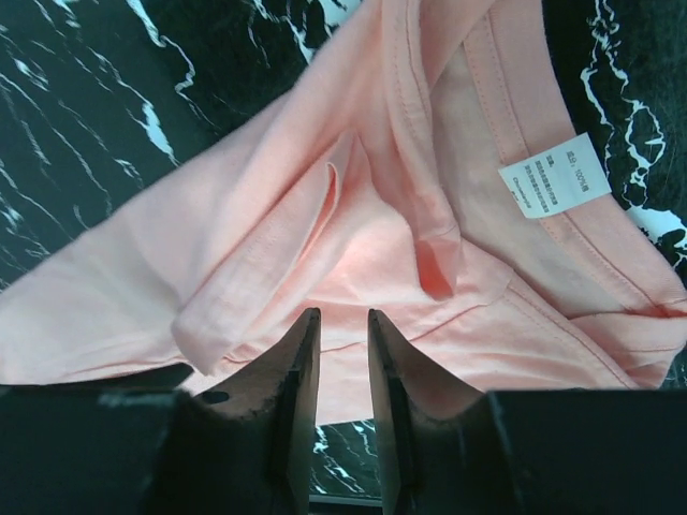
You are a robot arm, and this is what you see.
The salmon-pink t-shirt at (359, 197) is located 55 millimeters from the end effector's fingertips.
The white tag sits 99 millimeters from the gripper's fingertips.
